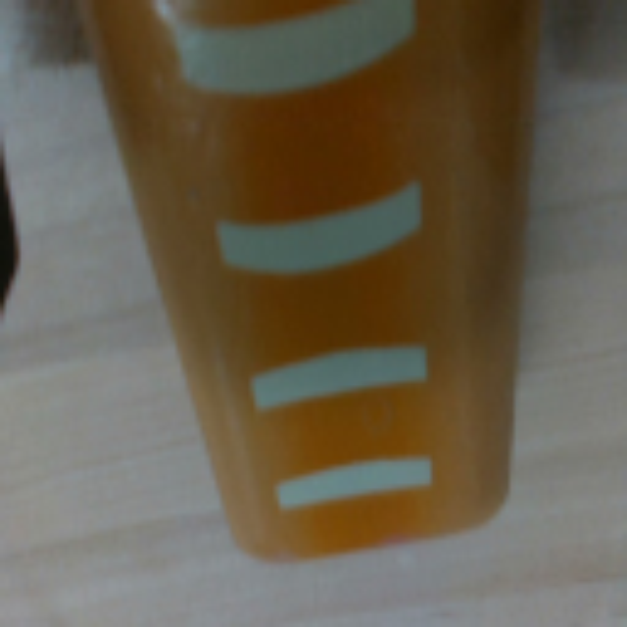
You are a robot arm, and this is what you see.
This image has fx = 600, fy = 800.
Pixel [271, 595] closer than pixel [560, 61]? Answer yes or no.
no
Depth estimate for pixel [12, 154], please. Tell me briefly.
8.3 cm or so.
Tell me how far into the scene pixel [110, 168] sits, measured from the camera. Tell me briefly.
Roughly 8.4 cm.
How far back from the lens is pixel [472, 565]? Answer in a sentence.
That's 13.5 cm.
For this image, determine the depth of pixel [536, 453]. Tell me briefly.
11.6 cm or so.
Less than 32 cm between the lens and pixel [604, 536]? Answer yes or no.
yes
